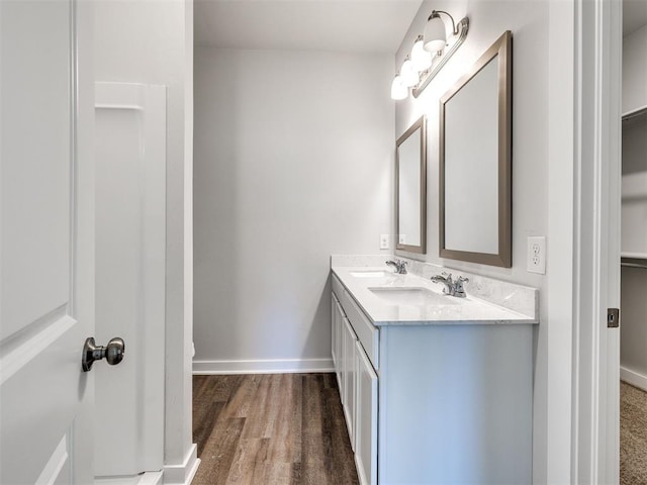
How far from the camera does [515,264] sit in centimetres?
123

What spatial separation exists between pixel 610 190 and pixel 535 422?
77 cm

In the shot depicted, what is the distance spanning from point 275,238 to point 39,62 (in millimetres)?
2260

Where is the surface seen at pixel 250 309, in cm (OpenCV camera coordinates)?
(-59, 54, 268)

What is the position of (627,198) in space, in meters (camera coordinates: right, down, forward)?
(2.14, -0.31, 2.33)

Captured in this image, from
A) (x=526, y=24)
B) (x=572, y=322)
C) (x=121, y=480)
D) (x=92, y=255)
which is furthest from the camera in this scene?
(x=121, y=480)

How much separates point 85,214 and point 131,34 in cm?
126

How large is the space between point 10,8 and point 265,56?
2.60 metres

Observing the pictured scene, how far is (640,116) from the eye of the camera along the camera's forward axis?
7.13 ft

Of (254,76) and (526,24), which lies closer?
(526,24)

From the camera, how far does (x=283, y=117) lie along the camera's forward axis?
105 inches

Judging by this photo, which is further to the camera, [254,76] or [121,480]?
[254,76]

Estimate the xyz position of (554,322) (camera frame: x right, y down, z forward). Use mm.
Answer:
(713, 248, 1023)

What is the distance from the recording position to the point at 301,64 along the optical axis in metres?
2.68

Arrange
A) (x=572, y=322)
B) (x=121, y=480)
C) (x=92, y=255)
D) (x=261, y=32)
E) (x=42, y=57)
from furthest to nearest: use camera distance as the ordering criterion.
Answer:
(x=261, y=32) > (x=121, y=480) > (x=572, y=322) > (x=92, y=255) > (x=42, y=57)

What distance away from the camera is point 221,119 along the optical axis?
2.64 m

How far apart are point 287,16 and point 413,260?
1.87m

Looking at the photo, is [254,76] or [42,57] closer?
[42,57]

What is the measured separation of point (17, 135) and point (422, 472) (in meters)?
1.30

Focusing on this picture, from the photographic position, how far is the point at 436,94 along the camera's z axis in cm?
189

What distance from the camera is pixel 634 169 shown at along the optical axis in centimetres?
232

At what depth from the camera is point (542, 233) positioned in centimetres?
109

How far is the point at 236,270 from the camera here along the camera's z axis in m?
2.67
